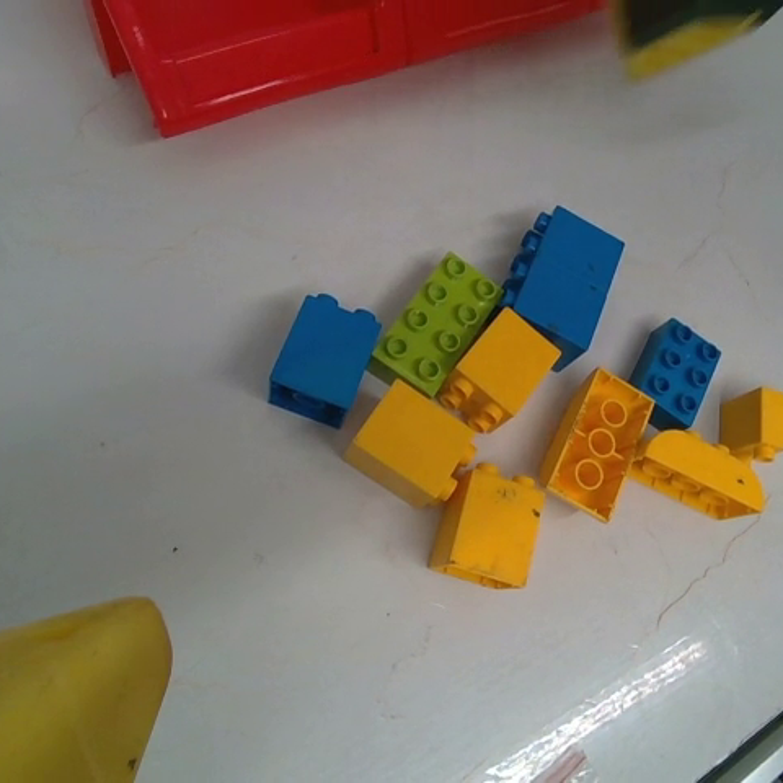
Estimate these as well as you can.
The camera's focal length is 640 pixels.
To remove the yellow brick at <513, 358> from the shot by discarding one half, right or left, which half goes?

right

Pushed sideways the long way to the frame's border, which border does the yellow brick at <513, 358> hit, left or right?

left

